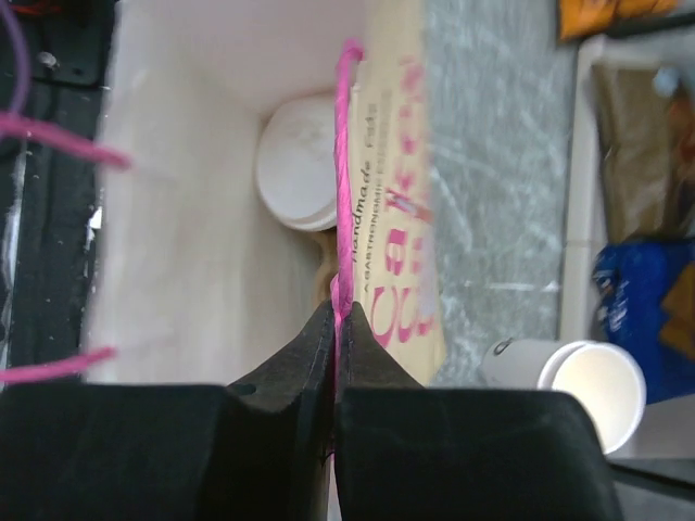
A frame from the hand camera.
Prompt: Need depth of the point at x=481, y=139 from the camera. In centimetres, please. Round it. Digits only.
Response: 46

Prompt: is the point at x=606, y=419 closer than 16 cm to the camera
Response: No

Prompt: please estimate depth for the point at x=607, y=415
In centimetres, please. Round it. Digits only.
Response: 34

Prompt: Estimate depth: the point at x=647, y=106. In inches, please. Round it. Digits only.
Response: 17

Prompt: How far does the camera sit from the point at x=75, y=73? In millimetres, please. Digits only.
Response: 362

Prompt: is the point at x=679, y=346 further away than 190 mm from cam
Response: Yes

